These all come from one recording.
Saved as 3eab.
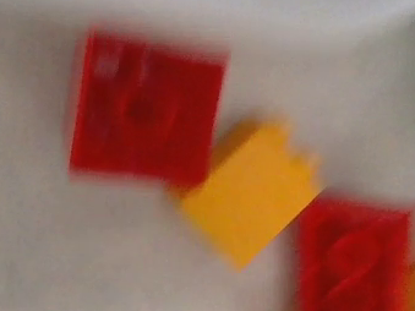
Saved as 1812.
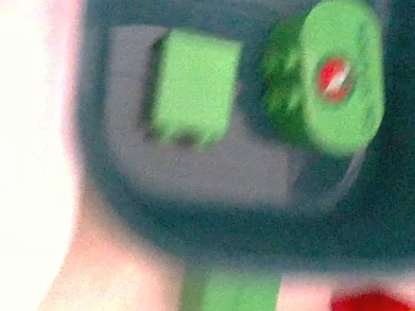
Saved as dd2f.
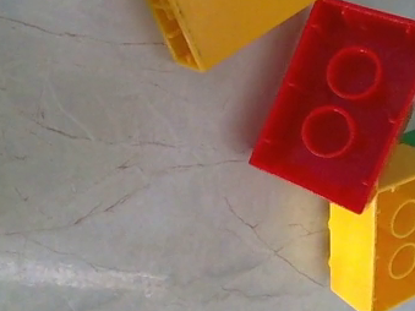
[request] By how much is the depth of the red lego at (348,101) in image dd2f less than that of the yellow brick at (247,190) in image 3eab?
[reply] 27 millimetres.
